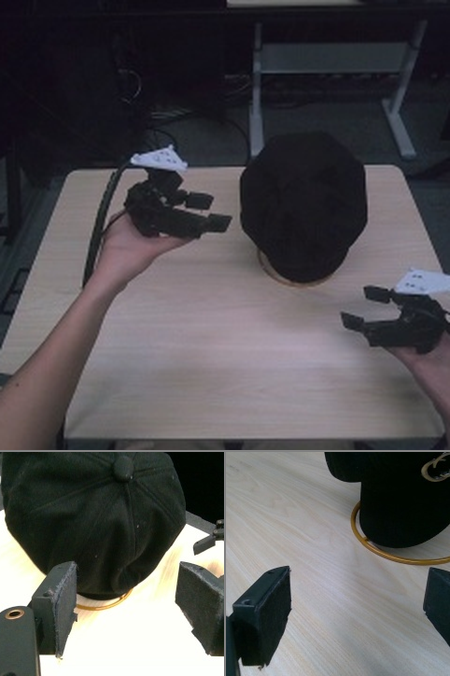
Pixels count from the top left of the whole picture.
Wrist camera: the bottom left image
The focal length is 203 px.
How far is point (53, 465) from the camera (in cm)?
16.7
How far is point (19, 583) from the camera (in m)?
0.349
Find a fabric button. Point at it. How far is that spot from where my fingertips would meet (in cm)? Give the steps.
Where the fingertips would meet: at (126, 577), depth ≈ 11.4 cm
Fabric button: at (123, 467), depth ≈ 16.3 cm
Forward = object depth - fingertip depth = 16.3 - 11.4 = 4.9 cm
Right of the fingertips ≈ 0.2 cm
Down from the fingertips ≈ -8.5 cm
Total distance = √(forward² + right² + down²) = √(4.9² + 0.2² + (-8.5)²) = 9.8 cm
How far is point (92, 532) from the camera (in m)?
0.183
